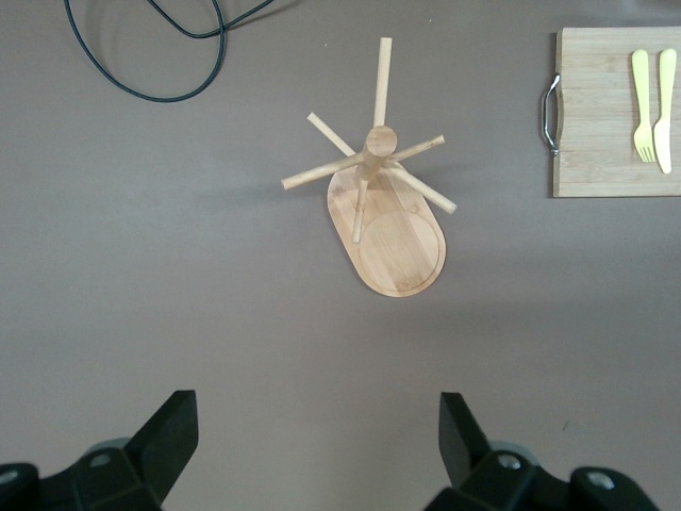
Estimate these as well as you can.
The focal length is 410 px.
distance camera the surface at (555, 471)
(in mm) Approx. 653 millimetres
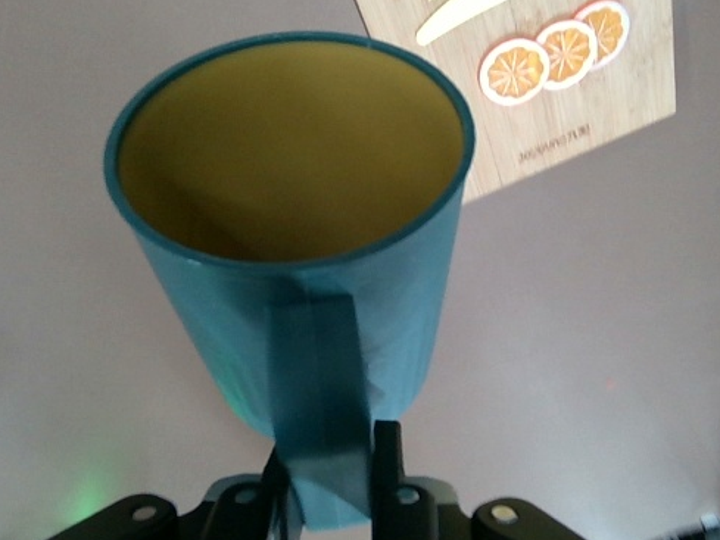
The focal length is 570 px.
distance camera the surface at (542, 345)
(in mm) Approx. 726 millimetres
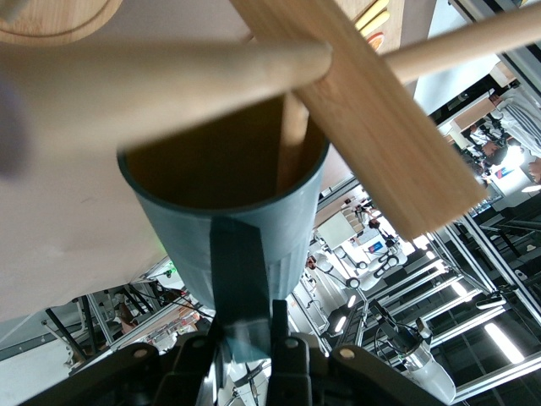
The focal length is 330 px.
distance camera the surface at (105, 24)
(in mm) Approx. 299 millimetres
